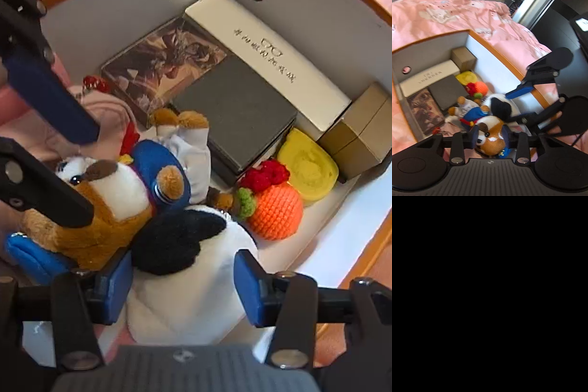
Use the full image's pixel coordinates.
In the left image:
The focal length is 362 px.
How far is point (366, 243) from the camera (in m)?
0.19
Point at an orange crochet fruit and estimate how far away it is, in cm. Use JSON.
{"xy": [275, 212], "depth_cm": 25.7}
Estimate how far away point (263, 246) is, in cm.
27.2
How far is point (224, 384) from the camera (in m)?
0.05
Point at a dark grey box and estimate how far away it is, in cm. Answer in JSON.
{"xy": [240, 119], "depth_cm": 27.9}
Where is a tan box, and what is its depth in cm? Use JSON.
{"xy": [363, 124], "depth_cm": 26.7}
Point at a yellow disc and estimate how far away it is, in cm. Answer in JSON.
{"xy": [310, 162], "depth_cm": 28.1}
